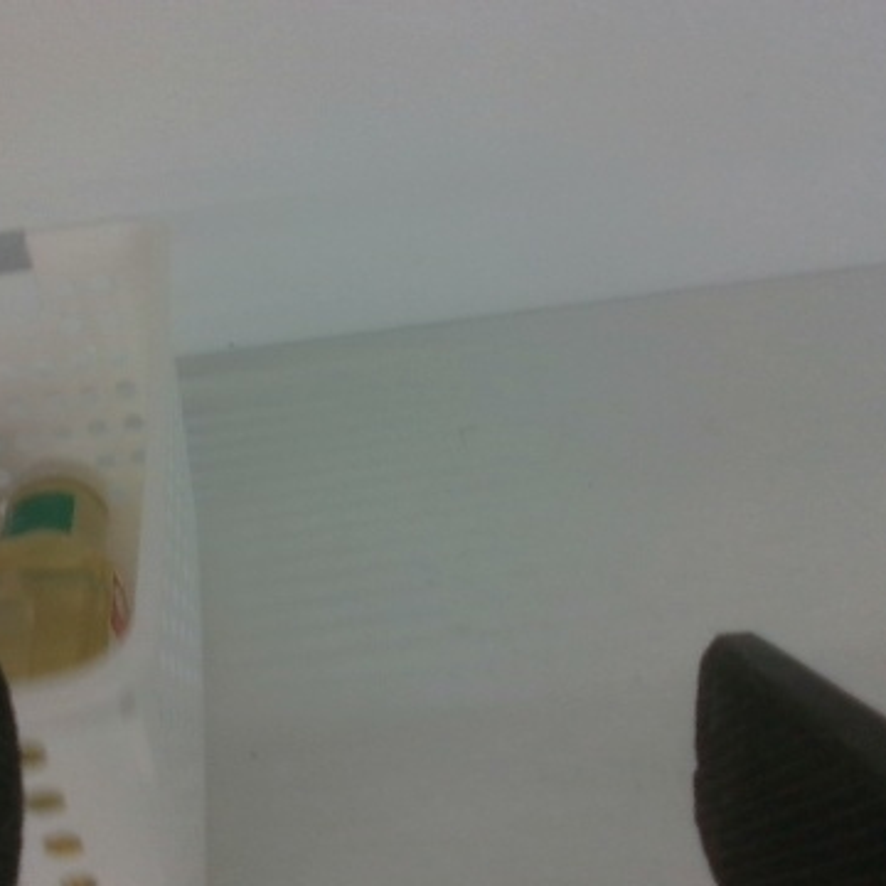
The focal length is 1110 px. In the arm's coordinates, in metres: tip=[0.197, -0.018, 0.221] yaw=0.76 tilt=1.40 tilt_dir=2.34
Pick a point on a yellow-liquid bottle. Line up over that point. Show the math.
Yellow-liquid bottle: at (40, 579)
Where the gripper would land: below the picture
Gap right in the picture: about -0.117 m
Gap up in the picture: about 0.222 m
Picture right, in the arm's axes = (cos(yaw), sin(yaw)) = (cos(0.76), sin(0.76)) = (0.725, 0.689)
Picture up, in the arm's axes = (-sin(yaw), cos(yaw)) = (-0.689, 0.725)
Move = gap right * picture right + gap up * picture up = -0.117 * (0.725, 0.689) + 0.222 * (-0.689, 0.725) = (-0.238, 0.080) m
Goal = tip + move = (0.197, -0.018) + (-0.238, 0.080) = (-0.041, 0.062) m
Distance to move = sqrt((-0.238)^2 + 0.080^2) = 0.251 m
Already lined up (within 0.02 m)? 0.251 >= 0.02, so no
